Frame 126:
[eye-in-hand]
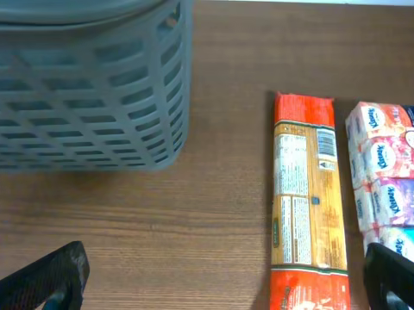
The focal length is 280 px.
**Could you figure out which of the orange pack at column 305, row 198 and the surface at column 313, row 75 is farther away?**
Looks like the surface at column 313, row 75.

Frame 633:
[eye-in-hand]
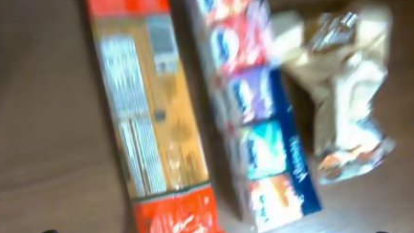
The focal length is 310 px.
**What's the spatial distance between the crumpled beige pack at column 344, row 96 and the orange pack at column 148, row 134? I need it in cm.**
Looks like 21.5 centimeters.

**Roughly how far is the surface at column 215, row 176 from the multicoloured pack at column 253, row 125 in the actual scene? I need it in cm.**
About 8.3 centimeters apart.

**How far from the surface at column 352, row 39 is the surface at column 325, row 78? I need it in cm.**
About 6.4 centimeters.

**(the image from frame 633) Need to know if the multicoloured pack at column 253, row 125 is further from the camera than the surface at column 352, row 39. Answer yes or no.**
No

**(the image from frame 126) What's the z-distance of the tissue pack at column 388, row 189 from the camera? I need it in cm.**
Close to 29.5 centimeters.

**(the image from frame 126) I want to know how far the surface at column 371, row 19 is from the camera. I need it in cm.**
About 48.7 centimeters.

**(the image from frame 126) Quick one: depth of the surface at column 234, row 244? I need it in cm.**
33.5 centimeters, roughly.

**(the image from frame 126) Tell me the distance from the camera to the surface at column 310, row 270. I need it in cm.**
I'd say 28.5 centimeters.

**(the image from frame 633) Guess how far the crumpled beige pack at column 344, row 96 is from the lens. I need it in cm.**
Its depth is about 33.8 centimeters.

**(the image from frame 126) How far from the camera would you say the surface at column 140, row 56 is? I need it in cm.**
The camera is 16.0 centimeters from the surface at column 140, row 56.

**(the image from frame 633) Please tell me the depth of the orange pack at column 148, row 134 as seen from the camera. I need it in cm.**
Roughly 30.3 centimeters from the viewpoint.

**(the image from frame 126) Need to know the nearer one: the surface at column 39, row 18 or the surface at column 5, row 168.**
I'd say the surface at column 39, row 18.

